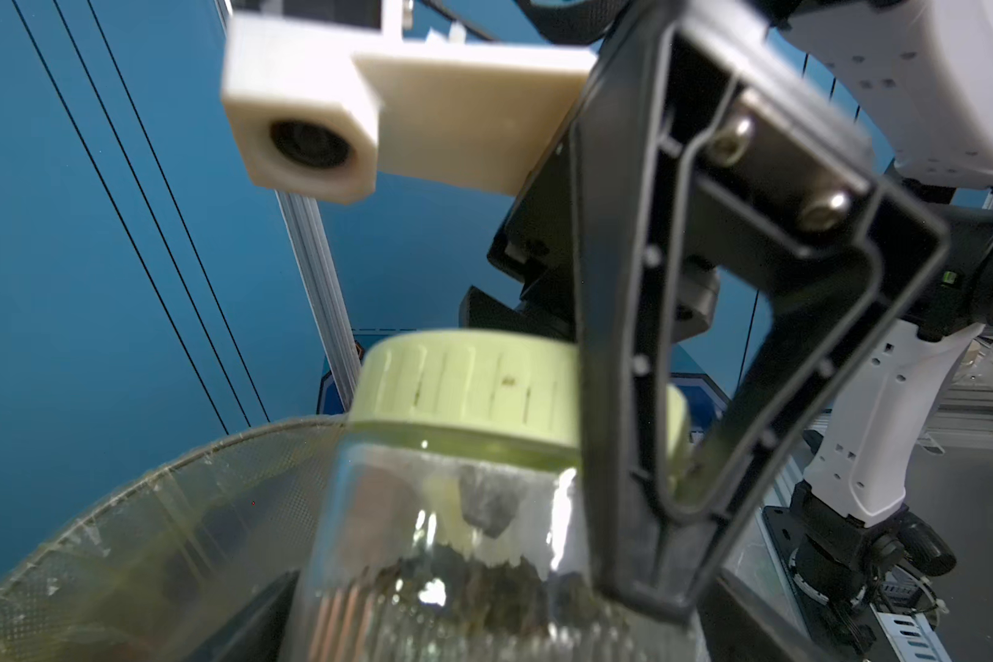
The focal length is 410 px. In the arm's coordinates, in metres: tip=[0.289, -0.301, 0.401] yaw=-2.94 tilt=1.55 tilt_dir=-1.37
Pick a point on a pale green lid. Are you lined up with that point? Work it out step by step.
Pale green lid: at (472, 387)
Where the gripper would land, going straight down: (508, 592)
Gap right in the image ≈ -0.002 m
Gap up in the image ≈ -0.003 m
Image right, in the arm's axes = (cos(yaw), sin(yaw)) = (cos(-2.94), sin(-2.94)) = (-0.980, -0.200)
Image up, in the arm's axes = (-sin(yaw), cos(yaw)) = (0.200, -0.980)
Move = gap right × image right + gap up × image up = -0.002 × (-0.980, -0.200) + (-0.003) × (0.200, -0.980) = (0.001, 0.003) m
New position = tip + move = (0.289, -0.301) + (0.001, 0.003) = (0.290, -0.298) m
Length of the move = √(0.001² + 0.003²) = 0.003 m
Lined up (within 0.02 m)? 0.003 < 0.02, so yes
